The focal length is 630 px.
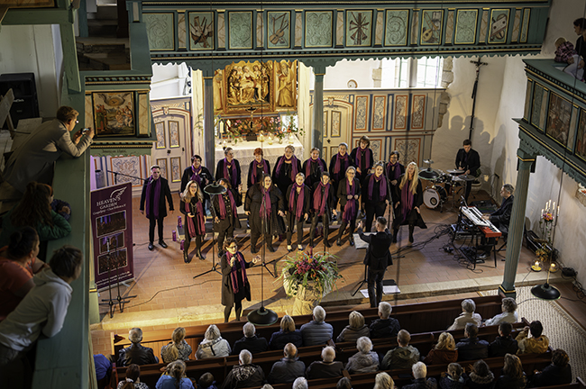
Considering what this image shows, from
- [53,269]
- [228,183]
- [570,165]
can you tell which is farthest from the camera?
[228,183]

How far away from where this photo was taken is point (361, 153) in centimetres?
1279

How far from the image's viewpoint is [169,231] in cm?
1312

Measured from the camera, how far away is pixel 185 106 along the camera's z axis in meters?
14.5

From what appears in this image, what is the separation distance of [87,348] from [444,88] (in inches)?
496

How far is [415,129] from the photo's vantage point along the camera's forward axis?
1573 cm

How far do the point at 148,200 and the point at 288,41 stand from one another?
13.3 feet

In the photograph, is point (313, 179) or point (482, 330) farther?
point (313, 179)

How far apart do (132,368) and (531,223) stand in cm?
936

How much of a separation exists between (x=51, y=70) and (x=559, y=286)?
9.36 metres

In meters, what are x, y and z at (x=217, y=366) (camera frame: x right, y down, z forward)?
(-0.91, 2.07, 7.56)

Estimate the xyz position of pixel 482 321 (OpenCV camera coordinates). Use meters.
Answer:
(2.87, 1.93, 9.50)

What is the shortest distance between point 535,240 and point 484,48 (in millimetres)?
4041

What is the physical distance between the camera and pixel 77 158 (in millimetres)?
6508

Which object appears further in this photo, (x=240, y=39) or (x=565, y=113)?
(x=240, y=39)

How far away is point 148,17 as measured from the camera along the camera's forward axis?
11.5 meters

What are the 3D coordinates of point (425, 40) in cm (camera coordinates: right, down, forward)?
(268, -312, 1266)

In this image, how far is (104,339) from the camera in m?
9.65

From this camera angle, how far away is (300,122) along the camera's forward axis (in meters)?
14.8

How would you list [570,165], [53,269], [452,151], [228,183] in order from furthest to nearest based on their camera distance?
[452,151]
[228,183]
[570,165]
[53,269]

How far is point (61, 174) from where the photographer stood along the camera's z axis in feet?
20.6

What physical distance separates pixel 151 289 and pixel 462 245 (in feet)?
20.4

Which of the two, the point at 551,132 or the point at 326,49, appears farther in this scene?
the point at 326,49
